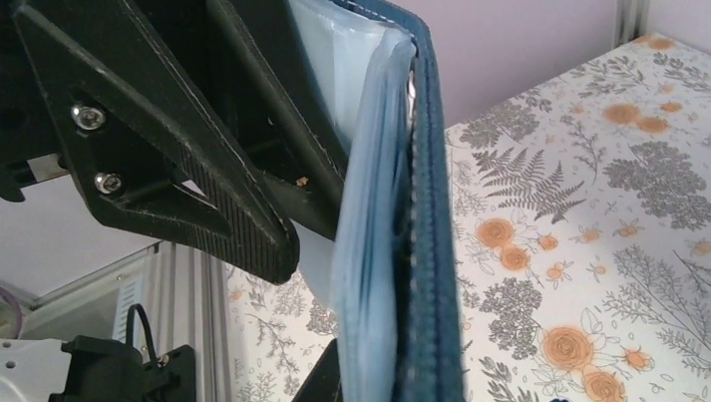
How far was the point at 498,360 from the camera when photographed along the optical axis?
0.383m

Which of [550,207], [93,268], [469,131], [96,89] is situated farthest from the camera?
[93,268]

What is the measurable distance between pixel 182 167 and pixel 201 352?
0.471 metres

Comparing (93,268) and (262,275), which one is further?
(93,268)

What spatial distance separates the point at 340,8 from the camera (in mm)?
104

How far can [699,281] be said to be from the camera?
365 mm

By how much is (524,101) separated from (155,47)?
596 millimetres

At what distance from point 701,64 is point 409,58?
0.652 meters

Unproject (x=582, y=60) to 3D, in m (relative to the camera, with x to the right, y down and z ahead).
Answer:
(0.362, -0.223, 0.663)

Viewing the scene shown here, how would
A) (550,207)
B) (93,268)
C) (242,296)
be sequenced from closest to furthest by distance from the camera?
1. (550,207)
2. (242,296)
3. (93,268)

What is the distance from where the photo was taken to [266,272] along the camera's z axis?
0.307 feet

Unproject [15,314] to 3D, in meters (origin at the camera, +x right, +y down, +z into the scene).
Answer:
(-0.494, 0.166, 0.637)

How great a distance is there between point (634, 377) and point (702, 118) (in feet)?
1.093

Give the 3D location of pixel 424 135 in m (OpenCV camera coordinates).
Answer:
(0.012, -0.011, 0.073)

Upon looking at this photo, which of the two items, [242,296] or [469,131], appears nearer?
[242,296]

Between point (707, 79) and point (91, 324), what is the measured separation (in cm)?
87.3

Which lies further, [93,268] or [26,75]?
[93,268]

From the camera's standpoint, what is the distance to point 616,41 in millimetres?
657

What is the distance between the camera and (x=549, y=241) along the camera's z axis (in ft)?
1.457

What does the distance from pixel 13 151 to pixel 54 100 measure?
35mm

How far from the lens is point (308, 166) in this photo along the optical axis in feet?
0.330

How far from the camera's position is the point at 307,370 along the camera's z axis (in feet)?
1.395

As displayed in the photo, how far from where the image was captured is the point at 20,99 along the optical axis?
0.117 metres
